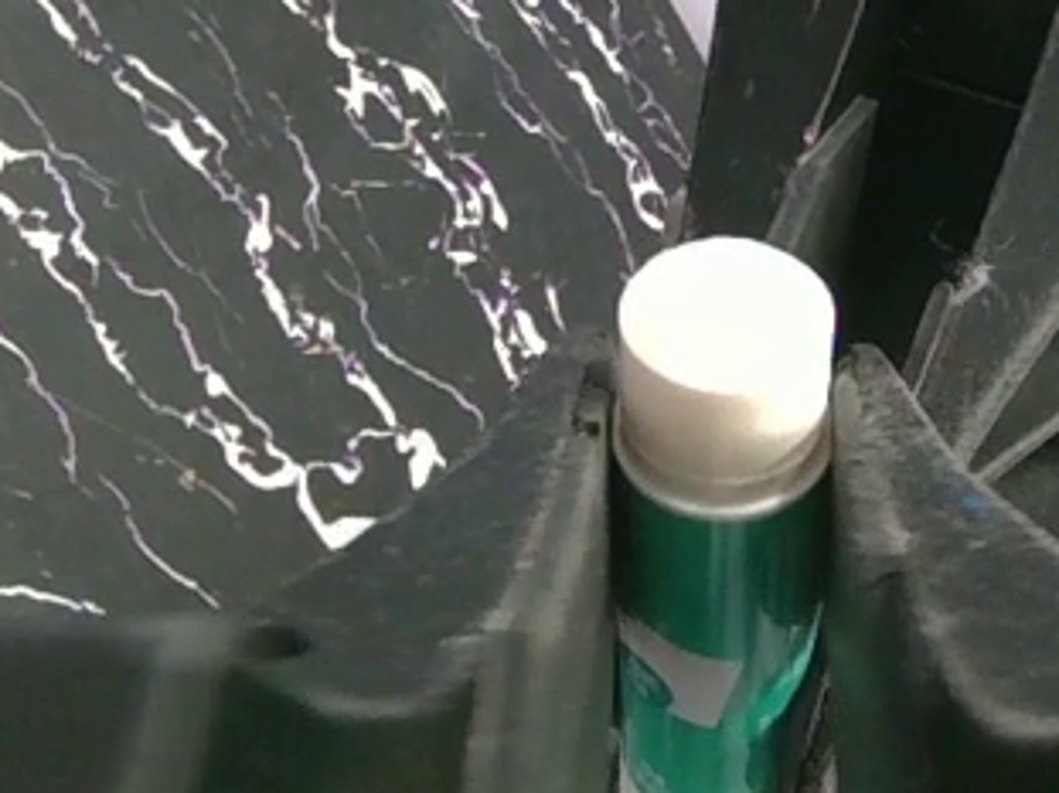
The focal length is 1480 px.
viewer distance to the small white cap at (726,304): 117 millimetres
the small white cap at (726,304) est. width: 16 millimetres
